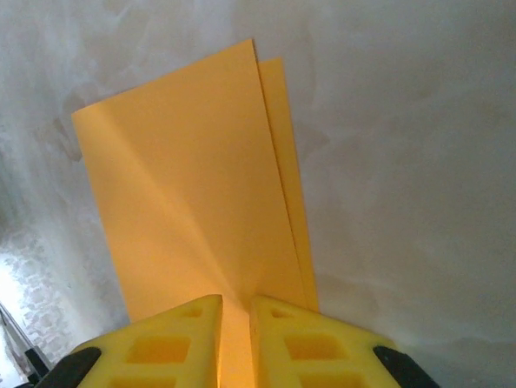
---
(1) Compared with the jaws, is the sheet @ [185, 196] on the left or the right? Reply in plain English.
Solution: To center on the sheet @ [185, 196], the arm must translate left.
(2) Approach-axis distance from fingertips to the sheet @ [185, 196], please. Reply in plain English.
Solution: The forward distance from the fingertips along the gripper's pointing direction to the sheet @ [185, 196] is 1.8 cm.
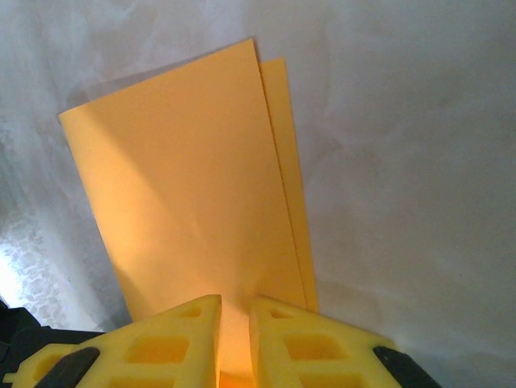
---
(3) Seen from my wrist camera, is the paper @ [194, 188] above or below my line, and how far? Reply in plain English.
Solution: To line the gripper up with the paper @ [194, 188] in its own frame, it must move 3.0 cm up.
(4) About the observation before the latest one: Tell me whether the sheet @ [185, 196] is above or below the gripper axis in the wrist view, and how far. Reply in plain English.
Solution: Aligning the fingers with the sheet @ [185, 196], as seen in the wrist camera, takes a vertical move of 2.6 cm up.
